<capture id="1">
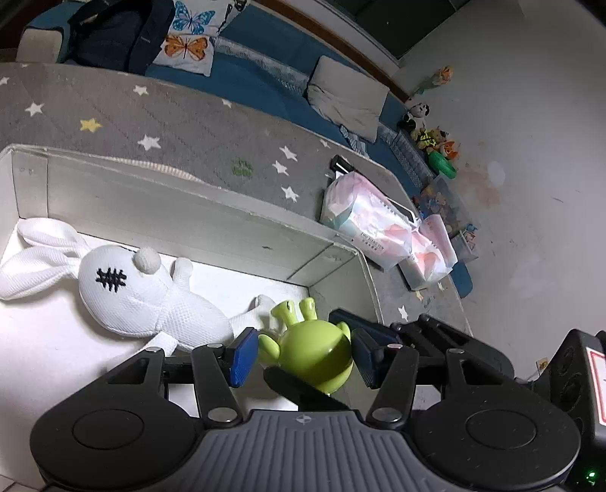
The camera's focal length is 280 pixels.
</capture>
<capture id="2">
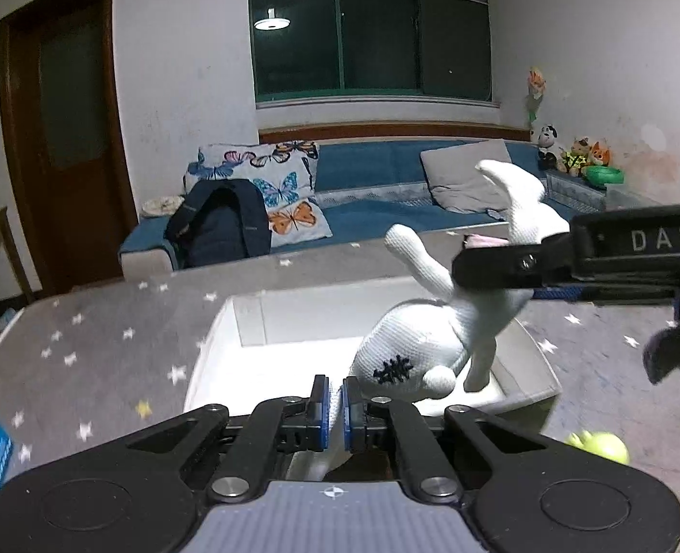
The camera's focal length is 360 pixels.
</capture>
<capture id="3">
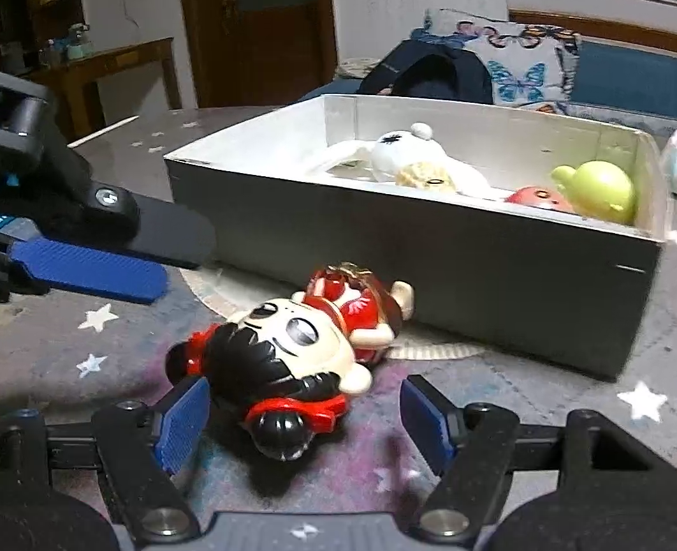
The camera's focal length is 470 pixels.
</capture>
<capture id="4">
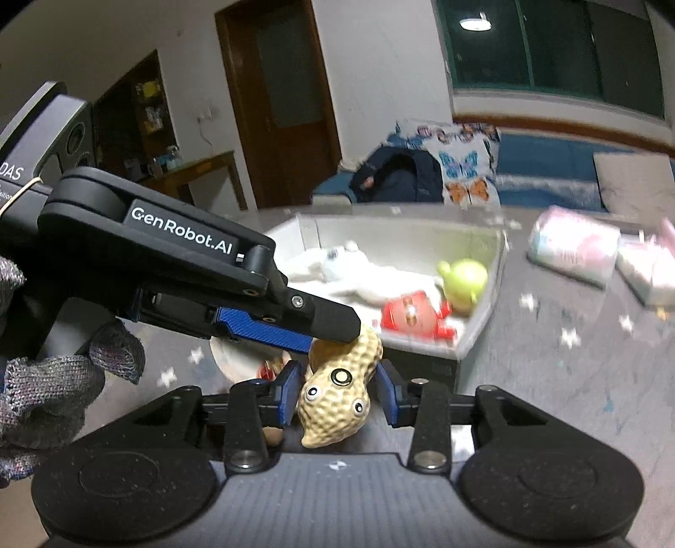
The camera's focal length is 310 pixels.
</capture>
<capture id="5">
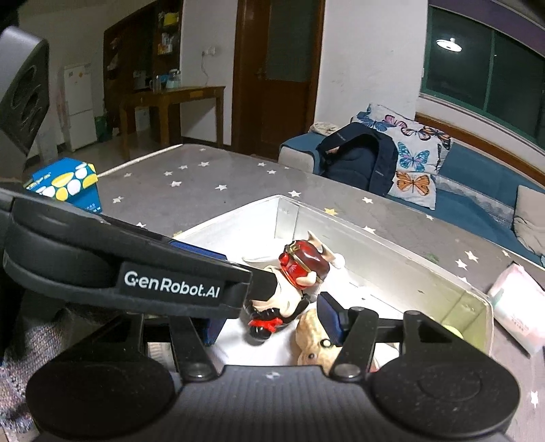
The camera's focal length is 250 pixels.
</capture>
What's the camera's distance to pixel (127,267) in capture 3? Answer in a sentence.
In camera coordinates, pixel (127,267) in capture 3 has a depth of 15.7 cm.
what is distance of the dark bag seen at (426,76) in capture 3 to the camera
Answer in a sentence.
The estimated depth of the dark bag seen at (426,76) in capture 3 from the camera is 127.9 cm.
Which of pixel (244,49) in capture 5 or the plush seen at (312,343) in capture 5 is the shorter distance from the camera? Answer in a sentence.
Between pixel (244,49) in capture 5 and the plush seen at (312,343) in capture 5, the one that comes first in depth is the plush seen at (312,343) in capture 5.
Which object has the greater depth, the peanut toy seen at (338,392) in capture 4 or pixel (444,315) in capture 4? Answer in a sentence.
Of the two, the peanut toy seen at (338,392) in capture 4 and pixel (444,315) in capture 4, the farther is pixel (444,315) in capture 4.
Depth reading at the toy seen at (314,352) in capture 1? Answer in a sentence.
Looking through the camera, the toy seen at (314,352) in capture 1 is about 14.5 cm away.
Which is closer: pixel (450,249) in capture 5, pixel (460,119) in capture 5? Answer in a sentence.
For pixel (450,249) in capture 5 versus pixel (460,119) in capture 5, closer to the camera is pixel (450,249) in capture 5.
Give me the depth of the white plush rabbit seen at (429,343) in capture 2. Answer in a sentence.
The distance from the camera to the white plush rabbit seen at (429,343) in capture 2 comes out to 14.6 cm.
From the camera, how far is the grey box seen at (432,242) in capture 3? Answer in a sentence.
The depth of the grey box seen at (432,242) in capture 3 is 19.7 cm.
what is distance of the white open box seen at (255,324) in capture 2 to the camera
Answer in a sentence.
The camera is separated from the white open box seen at (255,324) in capture 2 by 38.8 cm.
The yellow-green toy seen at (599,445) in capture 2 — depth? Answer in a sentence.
Looking through the camera, the yellow-green toy seen at (599,445) in capture 2 is about 19.7 cm away.
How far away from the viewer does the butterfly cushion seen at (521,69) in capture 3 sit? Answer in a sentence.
The z-distance from the camera to the butterfly cushion seen at (521,69) in capture 3 is 144.6 cm.
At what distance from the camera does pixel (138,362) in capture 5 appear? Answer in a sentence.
In camera coordinates, pixel (138,362) in capture 5 has a depth of 5.4 cm.
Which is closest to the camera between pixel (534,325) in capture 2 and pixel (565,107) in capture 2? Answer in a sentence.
Between pixel (565,107) in capture 2 and pixel (534,325) in capture 2, the nearer to the camera turns out to be pixel (534,325) in capture 2.
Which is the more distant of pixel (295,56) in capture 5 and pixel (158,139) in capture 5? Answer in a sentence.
Of pixel (295,56) in capture 5 and pixel (158,139) in capture 5, the one with the larger depth is pixel (158,139) in capture 5.
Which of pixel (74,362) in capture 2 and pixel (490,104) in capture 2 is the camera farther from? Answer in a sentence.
Of pixel (74,362) in capture 2 and pixel (490,104) in capture 2, the one with the larger depth is pixel (490,104) in capture 2.
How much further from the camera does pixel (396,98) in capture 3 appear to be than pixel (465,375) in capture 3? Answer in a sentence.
From the viewpoint, pixel (396,98) in capture 3 is farther than pixel (465,375) in capture 3 by approximately 17.7 cm.
